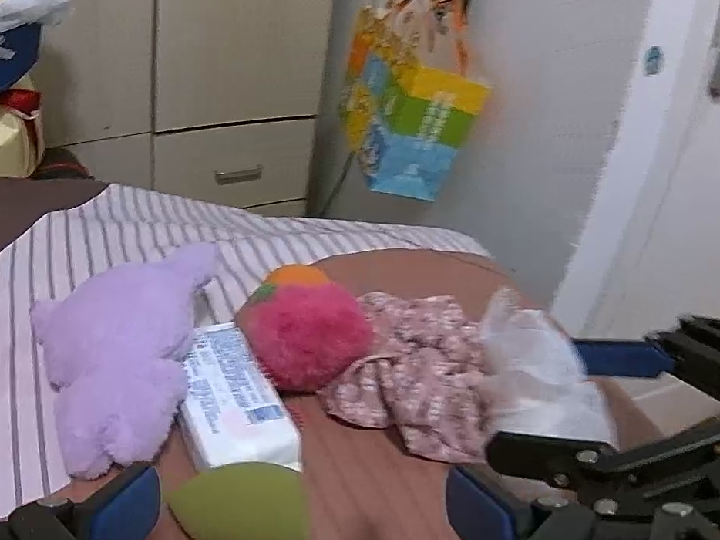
After a quarter turn clockwise of the image, which of the sponge @ <242, 518> or the tissue pack @ <233, 393> lies closer to the left edge?
The sponge
Suppose the right side of the image were blacked out. Would the sponge @ <242, 518> be hidden?
No
